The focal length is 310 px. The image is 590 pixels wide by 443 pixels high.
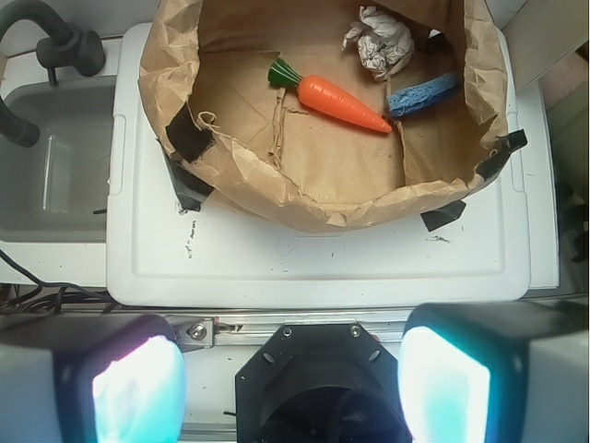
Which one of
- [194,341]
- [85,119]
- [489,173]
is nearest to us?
[489,173]

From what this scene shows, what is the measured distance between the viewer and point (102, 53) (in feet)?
1.054

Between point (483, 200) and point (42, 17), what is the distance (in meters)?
0.455

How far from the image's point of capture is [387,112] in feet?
0.951

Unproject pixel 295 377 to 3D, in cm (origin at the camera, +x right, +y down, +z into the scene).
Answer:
(1.2, 11.8, 23.5)

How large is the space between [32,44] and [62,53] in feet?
0.296

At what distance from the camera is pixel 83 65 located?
1.024ft

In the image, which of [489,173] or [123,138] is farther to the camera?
[123,138]

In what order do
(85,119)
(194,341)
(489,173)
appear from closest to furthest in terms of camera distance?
1. (489,173)
2. (194,341)
3. (85,119)

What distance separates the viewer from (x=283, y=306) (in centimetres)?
28.6

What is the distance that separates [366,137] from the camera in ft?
0.980

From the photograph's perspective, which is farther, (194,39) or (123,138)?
(123,138)

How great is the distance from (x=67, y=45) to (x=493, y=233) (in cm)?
47.0

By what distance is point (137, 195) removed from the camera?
0.299 metres

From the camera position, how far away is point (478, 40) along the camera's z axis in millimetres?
190

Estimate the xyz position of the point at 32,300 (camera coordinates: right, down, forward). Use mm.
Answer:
(-267, 80, 307)

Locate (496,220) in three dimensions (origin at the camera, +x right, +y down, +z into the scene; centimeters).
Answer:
(21.4, -0.6, 29.0)

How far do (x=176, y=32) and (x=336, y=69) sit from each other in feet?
0.555

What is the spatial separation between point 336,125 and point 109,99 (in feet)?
0.861

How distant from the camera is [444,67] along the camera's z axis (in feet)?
0.926

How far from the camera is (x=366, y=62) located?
277 mm

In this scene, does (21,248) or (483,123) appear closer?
(483,123)

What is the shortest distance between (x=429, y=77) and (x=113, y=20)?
338 millimetres
